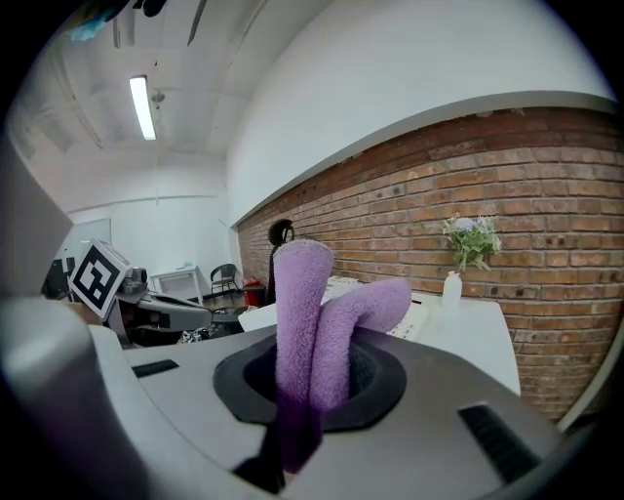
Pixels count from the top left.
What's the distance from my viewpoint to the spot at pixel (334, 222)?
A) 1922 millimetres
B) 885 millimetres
B)
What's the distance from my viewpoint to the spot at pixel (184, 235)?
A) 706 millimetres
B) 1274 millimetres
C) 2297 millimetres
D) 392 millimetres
C)
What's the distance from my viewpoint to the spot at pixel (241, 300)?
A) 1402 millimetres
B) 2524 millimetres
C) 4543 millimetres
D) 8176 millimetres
B)
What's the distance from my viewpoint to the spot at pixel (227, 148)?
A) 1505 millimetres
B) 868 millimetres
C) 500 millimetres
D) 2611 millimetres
D)
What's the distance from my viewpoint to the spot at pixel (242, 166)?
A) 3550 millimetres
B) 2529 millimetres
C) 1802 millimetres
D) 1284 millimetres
C)
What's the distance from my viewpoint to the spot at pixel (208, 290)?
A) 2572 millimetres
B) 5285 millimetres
A)
